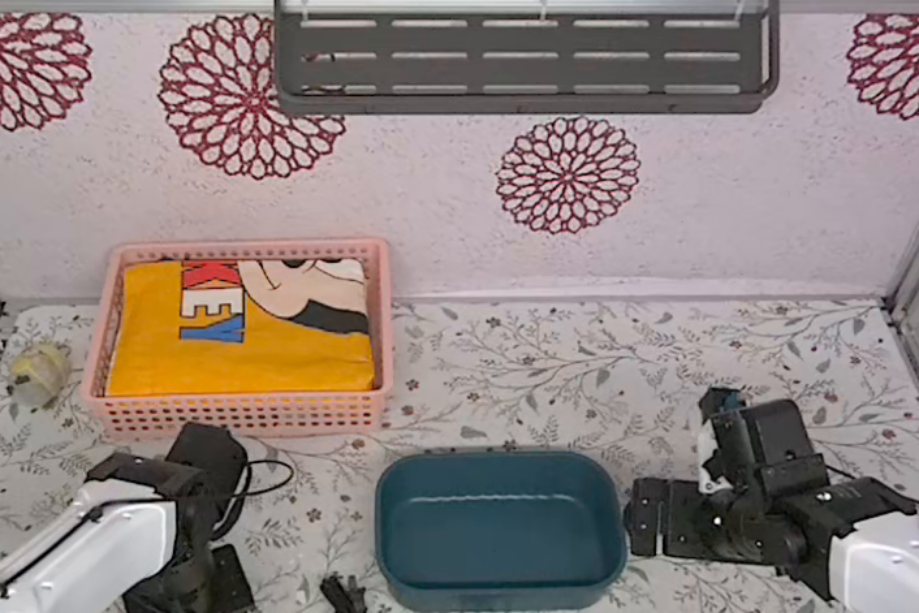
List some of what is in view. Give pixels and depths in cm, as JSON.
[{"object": "small beige toy", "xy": [39, 372], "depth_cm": 110.0}, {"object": "teal plastic storage box", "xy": [452, 530], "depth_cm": 103.1}, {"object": "pink plastic basket", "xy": [314, 413], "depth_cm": 107.5}, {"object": "yellow folded cloth", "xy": [270, 324], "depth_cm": 113.2}]
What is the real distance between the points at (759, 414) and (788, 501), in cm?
7.4
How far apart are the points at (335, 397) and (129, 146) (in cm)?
37.9
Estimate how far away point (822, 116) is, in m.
1.092
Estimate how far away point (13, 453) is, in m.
1.097
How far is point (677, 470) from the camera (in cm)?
108.2
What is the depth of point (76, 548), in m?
0.568
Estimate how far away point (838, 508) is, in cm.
63.7
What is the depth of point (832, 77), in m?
1.055
